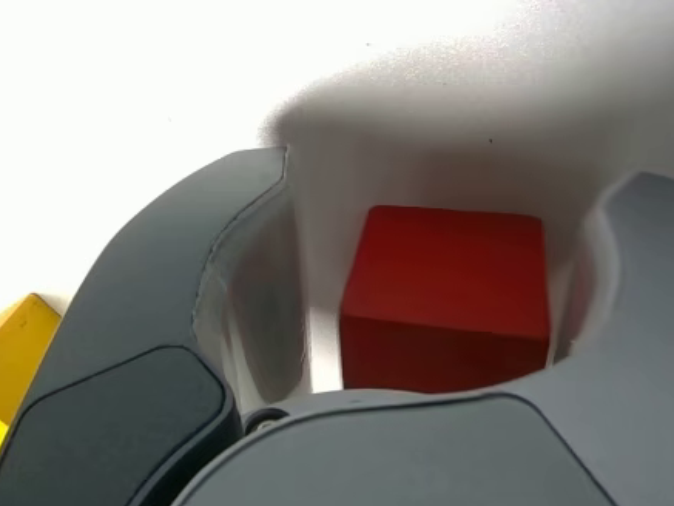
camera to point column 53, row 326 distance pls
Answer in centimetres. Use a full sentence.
From the viewpoint of this photo, point column 53, row 326 is 20 cm away.

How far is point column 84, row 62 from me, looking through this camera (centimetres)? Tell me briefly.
The camera depth at point column 84, row 62 is 14 cm.

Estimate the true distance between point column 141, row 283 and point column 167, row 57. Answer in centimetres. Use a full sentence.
From point column 141, row 283 to point column 167, row 57 it is 7 cm.

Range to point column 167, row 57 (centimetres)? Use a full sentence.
Point column 167, row 57 has a depth from the camera of 14 cm.

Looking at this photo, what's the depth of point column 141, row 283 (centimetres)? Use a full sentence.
The z-distance from the camera to point column 141, row 283 is 8 cm.

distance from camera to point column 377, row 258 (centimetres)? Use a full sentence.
Point column 377, row 258 has a depth from the camera of 13 cm.

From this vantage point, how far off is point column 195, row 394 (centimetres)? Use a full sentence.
From where the picture was taken, point column 195, row 394 is about 7 cm away.

